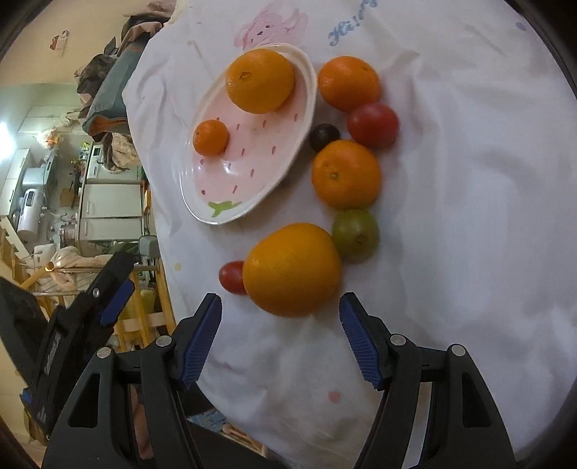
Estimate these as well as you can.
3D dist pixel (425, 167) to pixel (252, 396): 235 mm.
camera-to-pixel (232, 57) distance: 231 mm.
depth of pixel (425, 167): 98 mm.
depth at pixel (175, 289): 264 mm.
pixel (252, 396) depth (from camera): 178 mm.
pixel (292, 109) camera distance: 171 mm.
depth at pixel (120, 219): 1993 mm.
